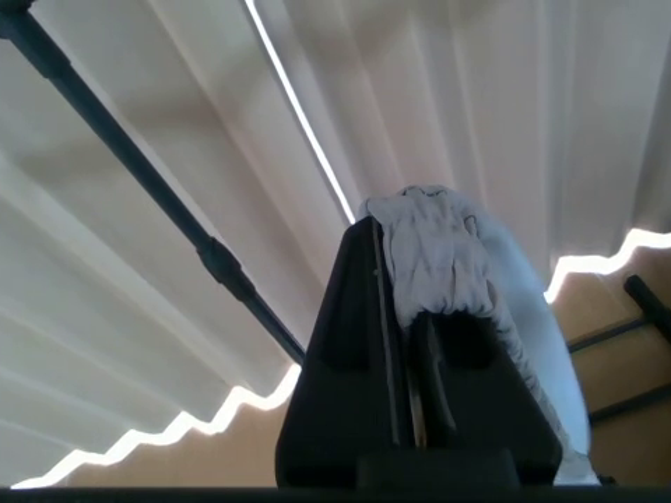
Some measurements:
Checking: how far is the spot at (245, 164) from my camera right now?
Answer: 75.5 cm
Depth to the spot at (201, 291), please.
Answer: 96.3 cm
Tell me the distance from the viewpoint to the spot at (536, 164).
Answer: 88.2 cm
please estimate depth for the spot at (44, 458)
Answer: 132.2 cm
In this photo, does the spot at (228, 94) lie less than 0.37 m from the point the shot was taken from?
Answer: no
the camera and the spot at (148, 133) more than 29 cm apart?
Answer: yes
